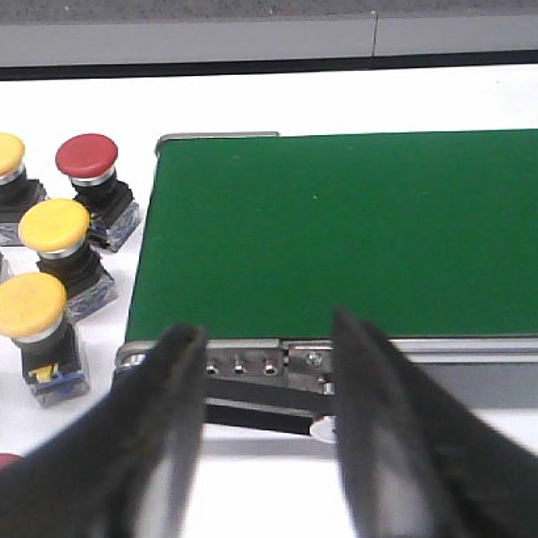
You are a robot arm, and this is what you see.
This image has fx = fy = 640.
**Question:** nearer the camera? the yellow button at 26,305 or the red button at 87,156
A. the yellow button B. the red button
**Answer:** A. the yellow button

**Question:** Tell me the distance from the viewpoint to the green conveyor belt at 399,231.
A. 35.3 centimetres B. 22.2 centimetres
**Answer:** A. 35.3 centimetres

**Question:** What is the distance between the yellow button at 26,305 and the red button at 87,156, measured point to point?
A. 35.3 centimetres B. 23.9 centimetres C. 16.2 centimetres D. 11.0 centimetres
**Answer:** D. 11.0 centimetres

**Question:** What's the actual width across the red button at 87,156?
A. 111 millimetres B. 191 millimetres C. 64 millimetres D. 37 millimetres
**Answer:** D. 37 millimetres

